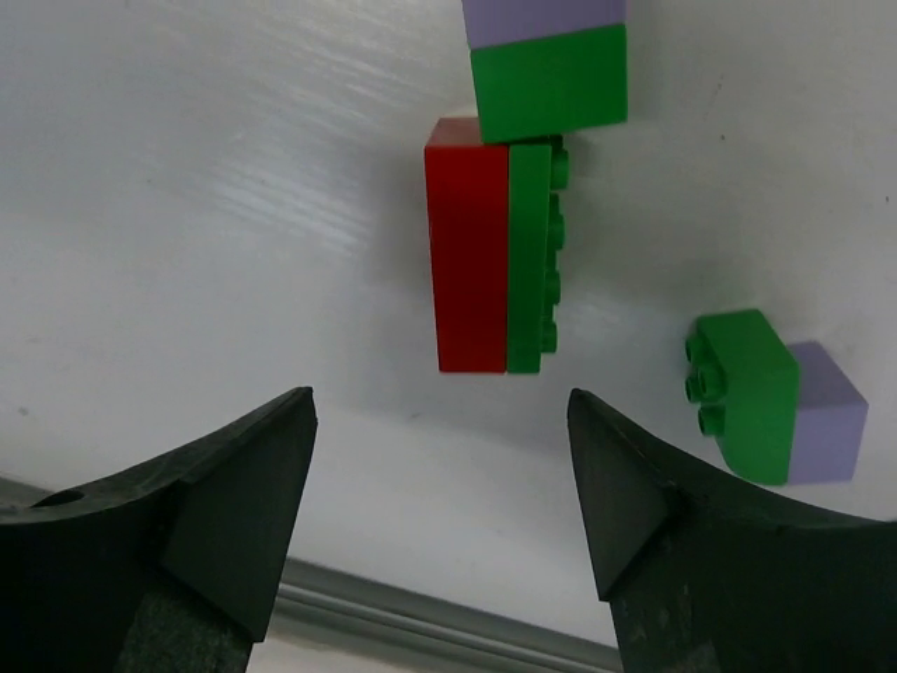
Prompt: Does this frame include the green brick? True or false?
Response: True.

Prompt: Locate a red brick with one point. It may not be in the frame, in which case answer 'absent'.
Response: [466, 246]

